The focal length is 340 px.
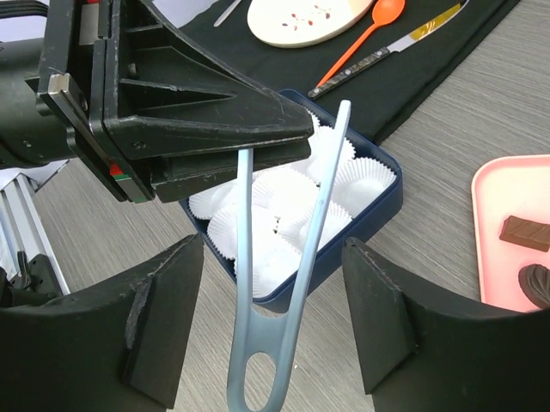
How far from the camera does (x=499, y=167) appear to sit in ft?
1.038

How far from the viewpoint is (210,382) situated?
0.327m

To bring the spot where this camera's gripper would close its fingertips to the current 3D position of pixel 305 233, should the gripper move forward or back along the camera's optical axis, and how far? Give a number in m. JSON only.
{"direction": "forward", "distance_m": 0.188}

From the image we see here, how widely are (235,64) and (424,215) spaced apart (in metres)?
0.353

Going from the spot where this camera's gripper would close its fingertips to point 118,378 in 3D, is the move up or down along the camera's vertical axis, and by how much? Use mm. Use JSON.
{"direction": "down", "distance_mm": 20}

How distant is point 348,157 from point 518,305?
0.195 meters

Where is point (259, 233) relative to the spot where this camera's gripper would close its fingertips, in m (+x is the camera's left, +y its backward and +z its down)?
(0.015, -0.199, 0.010)

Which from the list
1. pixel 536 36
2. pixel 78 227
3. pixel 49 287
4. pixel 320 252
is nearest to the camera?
pixel 320 252

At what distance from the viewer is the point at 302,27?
1.601 feet

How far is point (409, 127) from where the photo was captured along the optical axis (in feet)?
1.221

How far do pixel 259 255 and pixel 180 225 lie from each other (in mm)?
140

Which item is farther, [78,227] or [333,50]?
[78,227]

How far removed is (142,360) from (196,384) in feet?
0.937

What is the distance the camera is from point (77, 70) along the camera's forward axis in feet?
0.450

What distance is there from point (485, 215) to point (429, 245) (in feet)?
0.185

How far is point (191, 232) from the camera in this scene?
41.5cm

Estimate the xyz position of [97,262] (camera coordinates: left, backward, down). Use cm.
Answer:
(23.9, -44.7, 7.6)

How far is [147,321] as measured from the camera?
0.289ft

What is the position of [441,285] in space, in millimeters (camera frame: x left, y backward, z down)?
(-146, -295, 71)

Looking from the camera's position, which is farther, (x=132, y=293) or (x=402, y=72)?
(x=402, y=72)

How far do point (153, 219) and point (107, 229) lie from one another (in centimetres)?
7.6

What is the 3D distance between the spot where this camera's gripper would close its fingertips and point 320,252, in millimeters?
146

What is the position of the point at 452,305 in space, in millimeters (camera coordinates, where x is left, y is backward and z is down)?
(-39, -73, 22)

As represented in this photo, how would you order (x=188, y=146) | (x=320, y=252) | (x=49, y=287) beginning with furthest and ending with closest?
(x=49, y=287) → (x=320, y=252) → (x=188, y=146)

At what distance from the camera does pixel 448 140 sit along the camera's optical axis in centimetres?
35.0

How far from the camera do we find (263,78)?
0.472m

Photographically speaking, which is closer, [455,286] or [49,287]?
[455,286]
